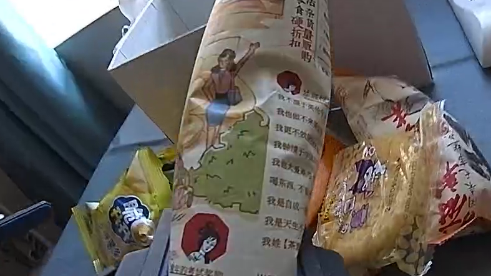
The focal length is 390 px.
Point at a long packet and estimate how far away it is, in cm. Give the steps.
Location: (253, 139)
Edges: (176, 144), (318, 164)
Size in the image = √((318 − 176)² + (164 − 144)²) = 143 px
Actual size ≈ 3.6 cm
Depth = focal length × actual size ÷ size in the image = 390 × 3.6 ÷ 143 = 9.8 cm
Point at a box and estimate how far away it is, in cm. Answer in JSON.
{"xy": [365, 15], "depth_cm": 25.9}
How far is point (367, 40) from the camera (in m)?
0.273
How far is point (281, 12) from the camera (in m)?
0.102
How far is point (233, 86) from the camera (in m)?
0.096
